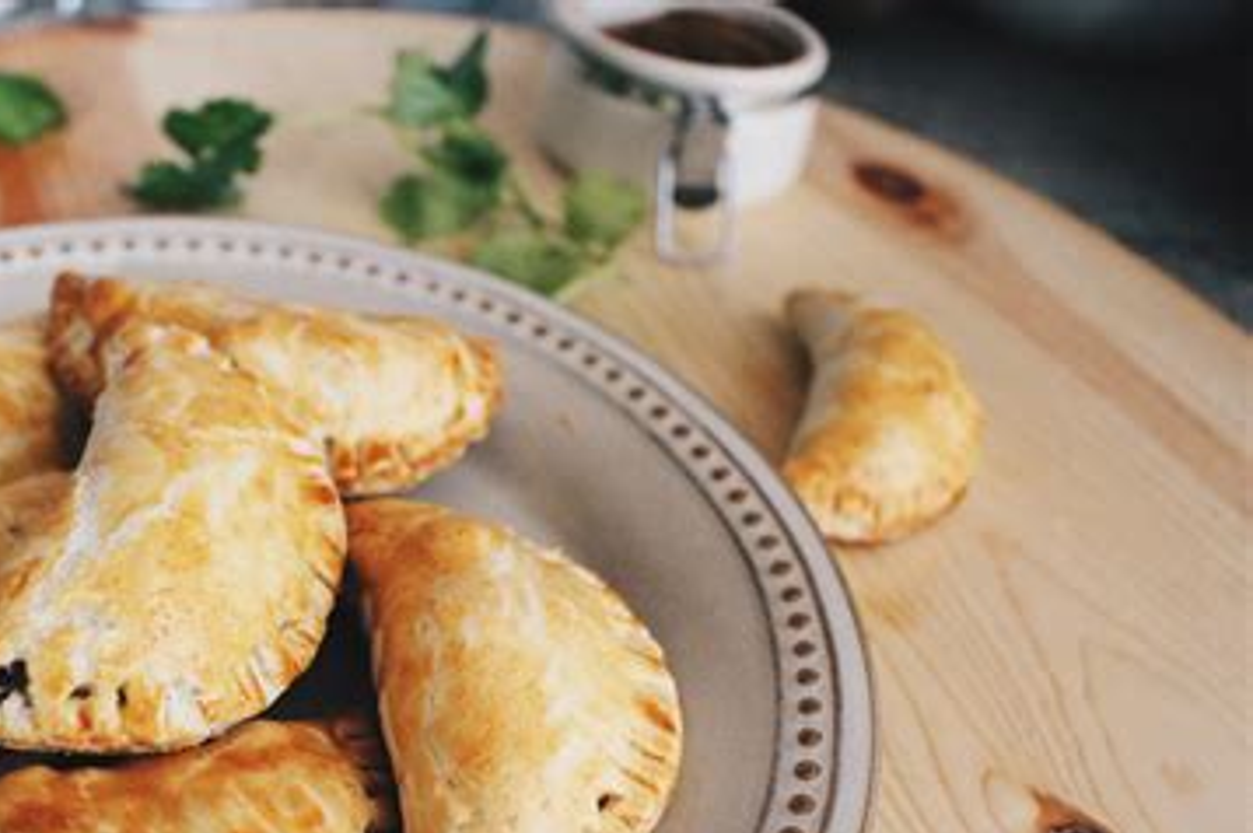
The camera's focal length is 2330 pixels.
1. Please report the distance between the lens and the cilantro sprig located at [491, 187].
0.699 metres.
2. What depth would a depth sensor at the camera report for the stack of empanadas?
0.484 metres.
3. So how far is the green herb leaf located at [204, 155] from the stack of empanadas located at [155, 677]?
0.247 metres.
4. How far is the green herb leaf located at [204, 155] from me, looking through this camera?
0.686 metres.
5. Distance between the cilantro sprig located at [491, 187] and point [1251, 505] please
0.236 metres.
6. I want to know how far point [1149, 484] is from the camera.
0.617 metres.
